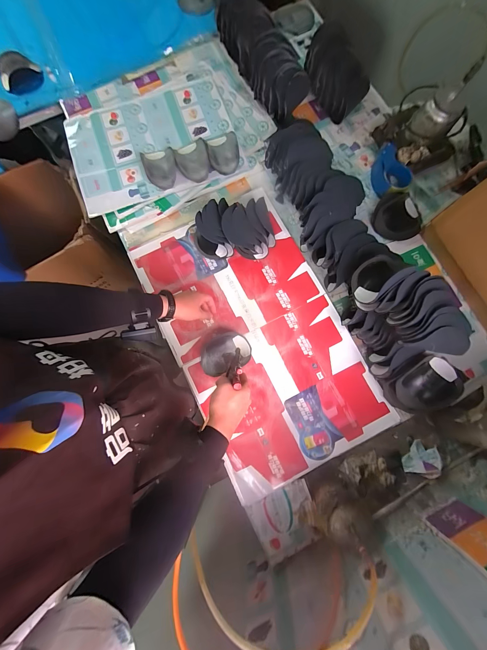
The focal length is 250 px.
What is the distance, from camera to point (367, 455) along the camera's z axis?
66.1cm

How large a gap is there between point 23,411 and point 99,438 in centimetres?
7.9

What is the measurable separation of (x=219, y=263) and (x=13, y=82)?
1049 millimetres

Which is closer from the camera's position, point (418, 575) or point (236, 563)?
point (418, 575)

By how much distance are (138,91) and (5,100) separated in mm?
501

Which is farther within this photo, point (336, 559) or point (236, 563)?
point (236, 563)

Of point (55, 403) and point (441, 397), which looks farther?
point (441, 397)

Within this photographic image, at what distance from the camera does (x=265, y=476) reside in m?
0.653

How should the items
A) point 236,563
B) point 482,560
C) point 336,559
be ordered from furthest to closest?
point 236,563, point 336,559, point 482,560

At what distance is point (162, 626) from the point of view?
0.591 m

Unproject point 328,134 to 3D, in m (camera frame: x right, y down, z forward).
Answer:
(0.295, -0.660, 0.854)

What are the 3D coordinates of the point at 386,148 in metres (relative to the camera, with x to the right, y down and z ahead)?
(0.457, -0.560, 0.782)

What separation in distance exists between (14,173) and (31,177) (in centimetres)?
6.5

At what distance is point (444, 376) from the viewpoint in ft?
2.009

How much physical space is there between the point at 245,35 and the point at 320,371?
3.609 ft

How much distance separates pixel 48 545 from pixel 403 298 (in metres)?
0.692

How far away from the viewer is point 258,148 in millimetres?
832

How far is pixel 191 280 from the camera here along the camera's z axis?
0.738 m

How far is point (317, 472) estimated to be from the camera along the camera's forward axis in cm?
64.8

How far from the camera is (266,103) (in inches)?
32.73

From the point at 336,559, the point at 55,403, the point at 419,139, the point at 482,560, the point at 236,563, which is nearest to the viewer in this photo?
the point at 55,403

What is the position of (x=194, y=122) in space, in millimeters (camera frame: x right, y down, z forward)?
(-170, -702, 853)

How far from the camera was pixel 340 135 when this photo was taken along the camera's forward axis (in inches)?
33.64
